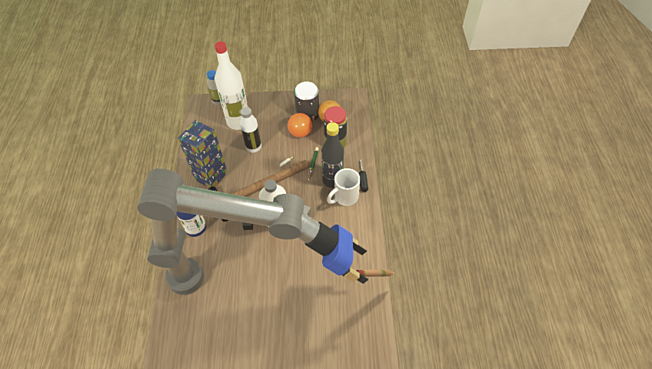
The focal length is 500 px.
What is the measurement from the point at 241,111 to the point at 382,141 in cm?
118.9

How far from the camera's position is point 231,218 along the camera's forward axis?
3.252 ft

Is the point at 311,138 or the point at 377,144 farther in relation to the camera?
the point at 377,144

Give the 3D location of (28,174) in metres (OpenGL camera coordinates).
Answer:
(-1.419, 0.046, -2.370)

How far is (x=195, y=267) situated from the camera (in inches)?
49.23

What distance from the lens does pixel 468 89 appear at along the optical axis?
2641 millimetres

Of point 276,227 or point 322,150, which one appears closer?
point 276,227

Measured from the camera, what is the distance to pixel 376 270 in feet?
3.775

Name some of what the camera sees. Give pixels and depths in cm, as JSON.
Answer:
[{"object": "bottle", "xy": [229, 88], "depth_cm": 140.1}, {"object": "can", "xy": [307, 99], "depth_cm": 147.2}, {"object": "marker", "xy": [375, 273], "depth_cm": 114.4}]

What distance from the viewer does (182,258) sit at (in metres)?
1.156

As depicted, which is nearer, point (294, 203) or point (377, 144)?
point (294, 203)

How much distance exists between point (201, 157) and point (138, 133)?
1368 mm

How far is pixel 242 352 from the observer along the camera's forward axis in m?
1.164

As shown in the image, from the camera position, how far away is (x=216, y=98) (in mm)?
1584

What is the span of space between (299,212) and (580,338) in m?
1.432

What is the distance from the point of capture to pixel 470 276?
2044mm

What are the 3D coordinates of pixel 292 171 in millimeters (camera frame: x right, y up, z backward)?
(-96, 39, -1429)

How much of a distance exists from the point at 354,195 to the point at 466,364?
923 millimetres
